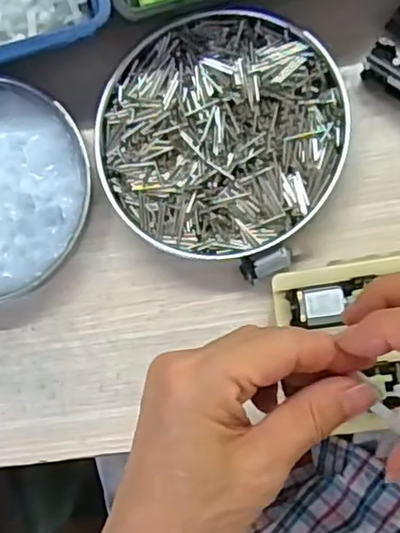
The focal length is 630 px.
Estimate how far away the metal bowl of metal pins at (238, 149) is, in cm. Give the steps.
Endpoints: (95, 130), (351, 130)
Actual size ≈ 14.4 cm
Apparent size = 351 - 95 = 256 px
Distance = focal length · actual size / apparent size = 630 · 14.4 / 256 = 35.4 cm
